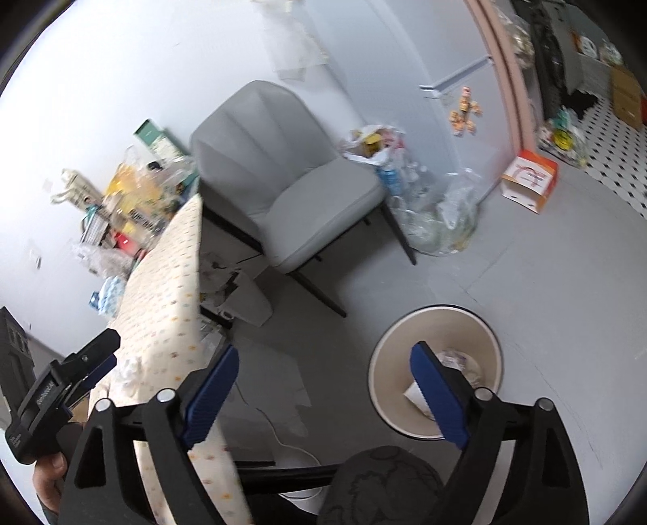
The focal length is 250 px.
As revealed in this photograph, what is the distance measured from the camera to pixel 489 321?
69.6 cm

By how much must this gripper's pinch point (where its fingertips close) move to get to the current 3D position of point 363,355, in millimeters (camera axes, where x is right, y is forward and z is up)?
(153, 781, -264)

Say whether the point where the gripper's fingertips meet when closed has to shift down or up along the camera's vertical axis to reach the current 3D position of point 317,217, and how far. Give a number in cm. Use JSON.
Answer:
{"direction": "up", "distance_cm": 21.7}

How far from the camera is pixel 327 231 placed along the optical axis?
0.707 meters

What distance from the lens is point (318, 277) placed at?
4.069 feet

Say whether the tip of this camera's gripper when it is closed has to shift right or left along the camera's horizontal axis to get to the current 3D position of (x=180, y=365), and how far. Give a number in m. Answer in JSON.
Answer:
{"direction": "left", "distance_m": 0.159}

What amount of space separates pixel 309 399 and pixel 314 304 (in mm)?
442

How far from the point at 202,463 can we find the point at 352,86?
4.028ft

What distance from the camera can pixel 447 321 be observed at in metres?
0.439

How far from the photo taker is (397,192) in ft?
2.864

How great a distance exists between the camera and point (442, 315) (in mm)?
427

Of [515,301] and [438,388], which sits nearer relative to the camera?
[438,388]

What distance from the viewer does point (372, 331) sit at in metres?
0.943

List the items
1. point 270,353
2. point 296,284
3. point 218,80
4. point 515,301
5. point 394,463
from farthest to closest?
point 296,284 > point 270,353 > point 218,80 > point 515,301 > point 394,463

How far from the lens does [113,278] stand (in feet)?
1.986

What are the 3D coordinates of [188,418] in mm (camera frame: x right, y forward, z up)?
(-43, 61, -45)

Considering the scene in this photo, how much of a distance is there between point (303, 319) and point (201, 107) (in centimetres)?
108.2

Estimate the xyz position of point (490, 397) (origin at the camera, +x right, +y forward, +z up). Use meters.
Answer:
(0.058, 0.065, -0.042)

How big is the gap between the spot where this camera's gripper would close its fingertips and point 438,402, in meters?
0.067

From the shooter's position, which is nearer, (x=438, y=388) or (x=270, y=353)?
(x=438, y=388)

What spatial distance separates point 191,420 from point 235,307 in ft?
4.001

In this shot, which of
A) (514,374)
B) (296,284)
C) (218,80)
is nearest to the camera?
(514,374)

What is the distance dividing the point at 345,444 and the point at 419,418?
0.437 m

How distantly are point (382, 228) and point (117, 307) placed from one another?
1.159 metres

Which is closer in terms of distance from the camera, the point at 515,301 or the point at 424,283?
the point at 515,301

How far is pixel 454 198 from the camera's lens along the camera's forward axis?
0.720 meters

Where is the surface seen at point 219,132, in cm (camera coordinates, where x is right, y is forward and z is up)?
(-41.3, 80.2, 57.4)
